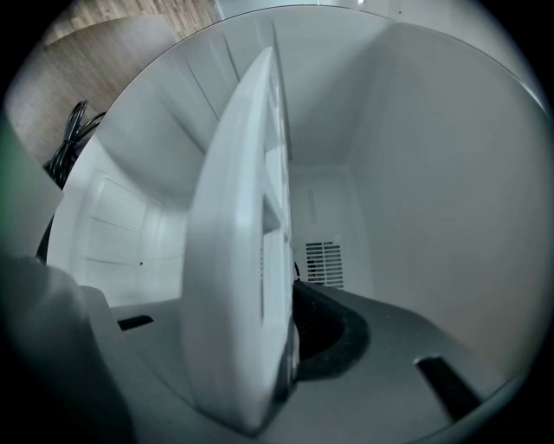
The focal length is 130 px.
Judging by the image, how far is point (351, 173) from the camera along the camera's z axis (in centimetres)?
19.0

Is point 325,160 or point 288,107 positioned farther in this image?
point 325,160

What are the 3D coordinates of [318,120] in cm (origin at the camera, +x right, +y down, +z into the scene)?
(4.6, -11.7, 12.8)

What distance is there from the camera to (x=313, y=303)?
0.229 feet

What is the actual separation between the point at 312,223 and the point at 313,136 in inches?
4.61

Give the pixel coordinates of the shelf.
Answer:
(233, 261)

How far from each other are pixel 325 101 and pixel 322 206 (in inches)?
5.27

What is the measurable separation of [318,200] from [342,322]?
0.16 meters

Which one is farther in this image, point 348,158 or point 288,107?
point 348,158

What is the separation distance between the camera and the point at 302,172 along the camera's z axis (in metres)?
0.20

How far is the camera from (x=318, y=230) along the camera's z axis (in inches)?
7.14

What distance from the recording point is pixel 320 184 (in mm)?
193

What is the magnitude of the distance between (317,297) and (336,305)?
0.01 meters

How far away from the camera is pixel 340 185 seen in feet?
0.62

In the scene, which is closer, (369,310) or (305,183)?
(369,310)

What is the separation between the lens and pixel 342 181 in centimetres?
19.0

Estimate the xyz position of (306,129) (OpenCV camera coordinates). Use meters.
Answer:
(0.034, -0.111, 0.139)

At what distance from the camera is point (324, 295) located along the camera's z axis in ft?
0.23
